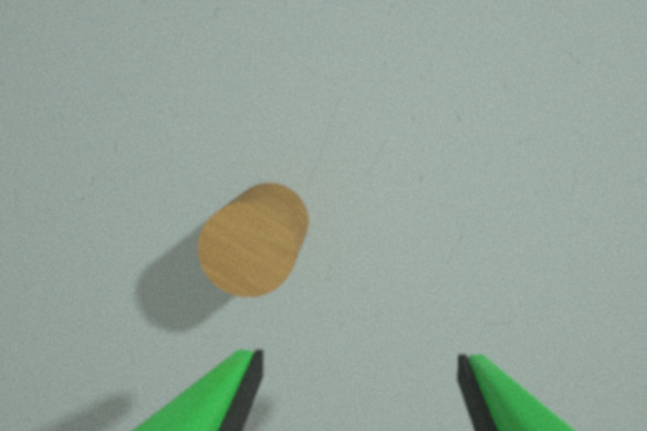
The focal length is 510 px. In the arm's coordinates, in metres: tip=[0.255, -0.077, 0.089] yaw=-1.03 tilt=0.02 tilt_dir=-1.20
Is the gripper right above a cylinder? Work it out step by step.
Cylinder: at (254, 240)
Going straight down, the gripper lands at: (358, 272)
Error right in the picture ~ -0.034 m
Error up in the picture ~ 0.024 m
Picture right, in the arm's axes = (cos(yaw), sin(yaw)) = (cos(-1.03), sin(-1.03)) = (0.515, -0.857)
Picture up, in the arm's axes = (-sin(yaw), cos(yaw)) = (0.857, 0.515)
Move = error right * picture right + error up * picture up = -0.034 * (0.515, -0.857) + 0.024 * (0.857, 0.515) = (0.003, 0.041) m
Goal = tip + move = (0.255, -0.077) + (0.003, 0.041) = (0.258, -0.036) m
Length of the move = sqrt(0.003**2 + 0.041**2) = 0.041 m
Lined up (within 0.02 m)? 0.041 >= 0.02, so no
